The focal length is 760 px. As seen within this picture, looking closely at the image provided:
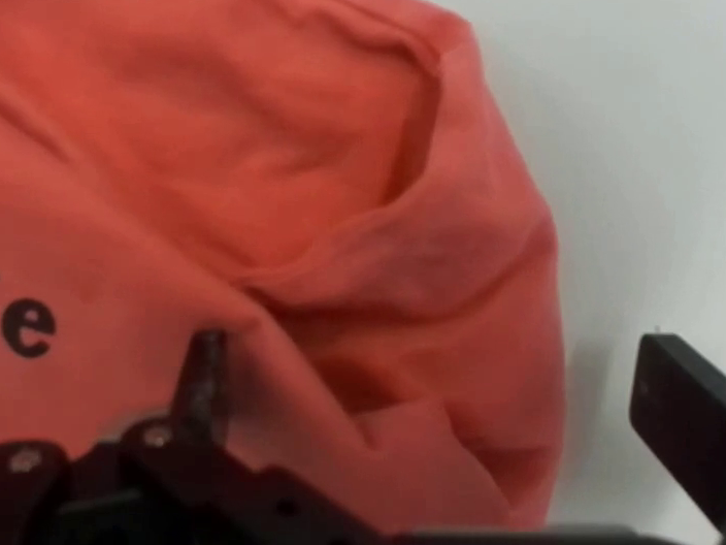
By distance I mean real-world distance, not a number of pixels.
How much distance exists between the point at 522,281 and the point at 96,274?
0.10 metres

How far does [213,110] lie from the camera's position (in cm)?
17.6

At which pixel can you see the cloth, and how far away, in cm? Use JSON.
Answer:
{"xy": [81, 229], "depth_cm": 15.7}

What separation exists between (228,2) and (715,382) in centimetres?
12.3

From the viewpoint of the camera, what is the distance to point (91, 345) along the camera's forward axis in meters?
0.16

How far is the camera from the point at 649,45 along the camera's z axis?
180mm

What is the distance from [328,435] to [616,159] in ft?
0.31

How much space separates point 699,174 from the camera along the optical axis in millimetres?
191

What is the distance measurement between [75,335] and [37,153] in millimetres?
41

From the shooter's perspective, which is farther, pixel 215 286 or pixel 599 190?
pixel 599 190

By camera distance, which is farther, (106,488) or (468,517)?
(468,517)

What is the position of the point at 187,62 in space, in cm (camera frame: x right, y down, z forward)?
(-4.1, -4.8, 17.0)

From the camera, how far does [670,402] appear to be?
0.15 meters

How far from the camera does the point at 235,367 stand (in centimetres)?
16.5

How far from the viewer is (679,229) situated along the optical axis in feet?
0.64

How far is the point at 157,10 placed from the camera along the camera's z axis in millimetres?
165

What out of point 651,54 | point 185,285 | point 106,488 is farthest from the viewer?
point 651,54

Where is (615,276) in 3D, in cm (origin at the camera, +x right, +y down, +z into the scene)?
(6.2, 0.1, 19.8)
